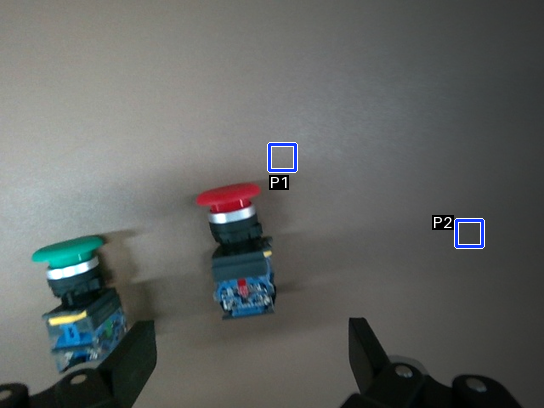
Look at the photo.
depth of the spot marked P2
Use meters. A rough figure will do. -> 0.22
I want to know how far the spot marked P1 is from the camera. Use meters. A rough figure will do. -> 0.22
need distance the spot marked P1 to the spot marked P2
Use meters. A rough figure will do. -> 0.14
